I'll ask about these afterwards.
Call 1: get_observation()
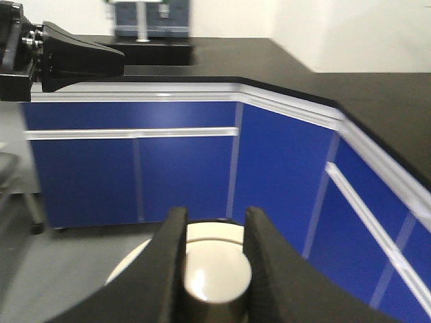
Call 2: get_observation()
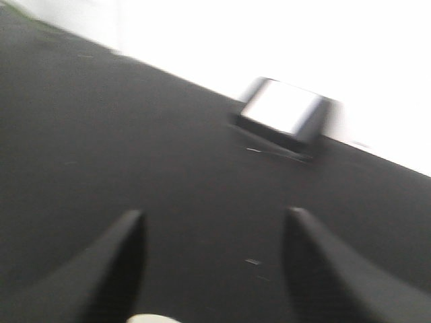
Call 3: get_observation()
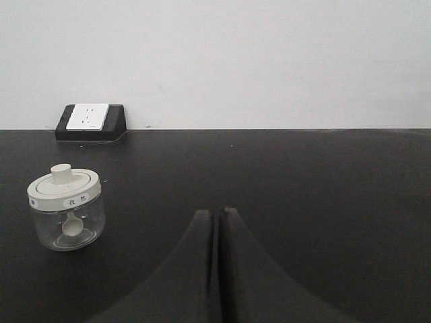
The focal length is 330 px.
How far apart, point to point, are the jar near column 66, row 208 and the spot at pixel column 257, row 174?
Approx. 34.3 cm

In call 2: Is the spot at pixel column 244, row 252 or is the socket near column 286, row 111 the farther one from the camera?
The socket near column 286, row 111

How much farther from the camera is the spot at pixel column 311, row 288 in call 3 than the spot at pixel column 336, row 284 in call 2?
28.2 cm

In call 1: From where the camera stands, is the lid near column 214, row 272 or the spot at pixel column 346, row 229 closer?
The lid near column 214, row 272

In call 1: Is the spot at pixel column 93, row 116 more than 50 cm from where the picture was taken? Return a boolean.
True

